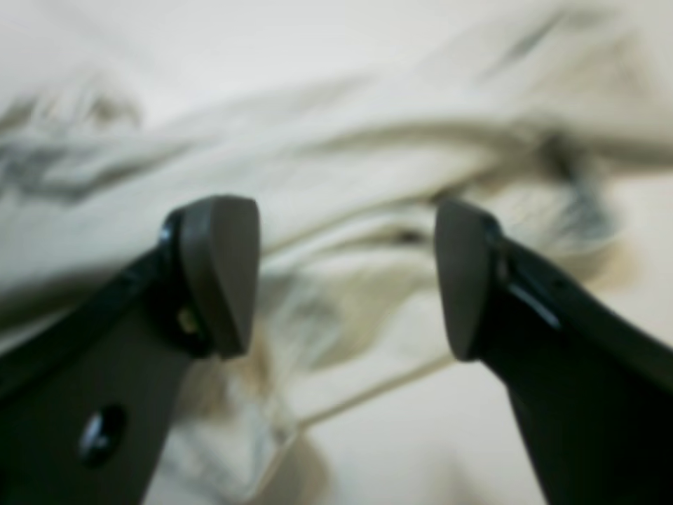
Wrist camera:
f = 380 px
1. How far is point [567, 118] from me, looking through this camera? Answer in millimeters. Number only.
277
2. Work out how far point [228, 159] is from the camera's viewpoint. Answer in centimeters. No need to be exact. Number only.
30
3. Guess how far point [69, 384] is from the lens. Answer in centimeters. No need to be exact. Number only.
6
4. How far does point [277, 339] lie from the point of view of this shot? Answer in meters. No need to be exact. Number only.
0.25
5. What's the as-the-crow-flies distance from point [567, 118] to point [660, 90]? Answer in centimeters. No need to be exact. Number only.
7
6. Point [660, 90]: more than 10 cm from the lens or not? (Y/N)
Y.
